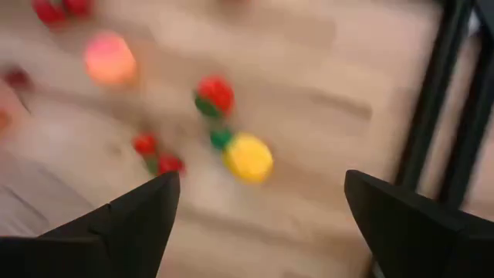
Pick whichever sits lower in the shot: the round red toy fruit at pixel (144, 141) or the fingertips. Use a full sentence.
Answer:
The fingertips are lower in the shot.
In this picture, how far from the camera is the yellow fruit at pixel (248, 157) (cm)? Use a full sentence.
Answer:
From the viewpoint of this photo, the yellow fruit at pixel (248, 157) is 26.1 centimeters away.
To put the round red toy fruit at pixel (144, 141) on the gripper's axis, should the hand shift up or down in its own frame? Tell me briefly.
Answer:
Move the gripper down.
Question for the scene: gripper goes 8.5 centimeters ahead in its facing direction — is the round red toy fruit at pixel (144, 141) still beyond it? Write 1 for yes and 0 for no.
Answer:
1
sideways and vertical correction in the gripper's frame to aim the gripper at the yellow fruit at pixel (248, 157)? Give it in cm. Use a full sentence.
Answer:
It's 0.8 centimeters to the left and 5.5 centimeters down in the gripper's frame.
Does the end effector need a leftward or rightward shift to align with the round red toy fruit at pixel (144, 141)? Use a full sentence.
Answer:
To bring the tool in line with the round red toy fruit at pixel (144, 141), nudge it left.
